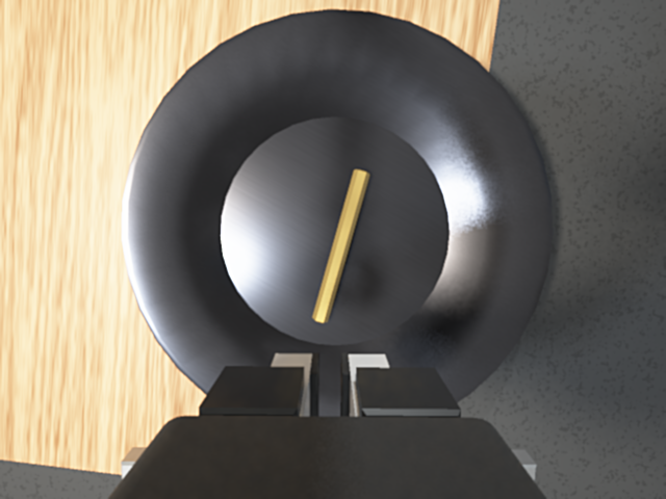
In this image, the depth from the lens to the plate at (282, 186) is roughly 20.3 cm.
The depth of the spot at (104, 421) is 22.3 cm.
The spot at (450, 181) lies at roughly 19.8 cm from the camera.
